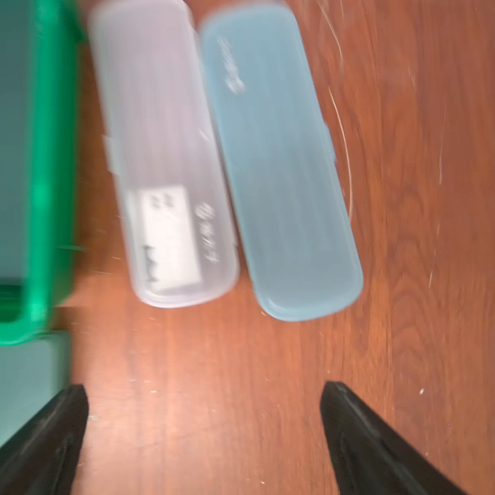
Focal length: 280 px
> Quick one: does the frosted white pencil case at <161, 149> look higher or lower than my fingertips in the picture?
higher
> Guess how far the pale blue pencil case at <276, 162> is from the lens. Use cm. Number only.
21.0
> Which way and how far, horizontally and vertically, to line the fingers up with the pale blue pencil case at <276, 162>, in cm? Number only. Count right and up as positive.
+5.0, +4.6
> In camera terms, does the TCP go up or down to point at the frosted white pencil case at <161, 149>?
up
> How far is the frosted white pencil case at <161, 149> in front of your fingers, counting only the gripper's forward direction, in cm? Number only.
15.1
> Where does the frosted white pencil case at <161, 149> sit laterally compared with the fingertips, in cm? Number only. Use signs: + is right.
-3.7
